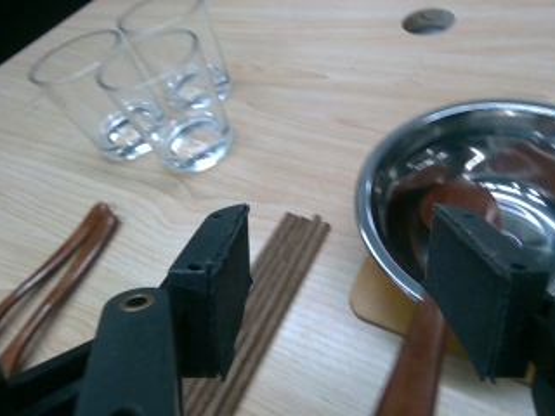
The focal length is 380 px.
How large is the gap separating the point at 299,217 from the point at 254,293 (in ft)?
0.192

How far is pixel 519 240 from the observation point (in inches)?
7.65

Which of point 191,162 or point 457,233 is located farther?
point 191,162

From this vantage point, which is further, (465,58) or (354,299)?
(465,58)

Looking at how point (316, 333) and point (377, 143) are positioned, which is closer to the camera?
point (316, 333)

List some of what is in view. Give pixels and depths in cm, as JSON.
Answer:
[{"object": "steel bowl", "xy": [540, 137], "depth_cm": 19.2}]

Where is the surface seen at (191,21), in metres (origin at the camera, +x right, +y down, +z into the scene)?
(-0.067, -0.147, 0.302)

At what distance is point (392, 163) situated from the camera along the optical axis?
20.4cm

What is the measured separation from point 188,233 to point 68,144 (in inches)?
7.78

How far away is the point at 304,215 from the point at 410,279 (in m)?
0.108

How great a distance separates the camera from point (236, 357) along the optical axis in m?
0.203

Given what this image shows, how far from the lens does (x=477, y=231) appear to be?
0.081 m

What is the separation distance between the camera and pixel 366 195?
0.185 meters

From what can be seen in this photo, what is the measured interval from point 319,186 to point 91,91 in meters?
0.182

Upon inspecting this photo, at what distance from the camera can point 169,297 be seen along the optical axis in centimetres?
7.0

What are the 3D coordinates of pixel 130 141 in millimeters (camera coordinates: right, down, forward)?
(-127, -58, 339)

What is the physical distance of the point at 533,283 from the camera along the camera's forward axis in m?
0.065

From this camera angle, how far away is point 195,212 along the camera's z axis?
0.281 meters
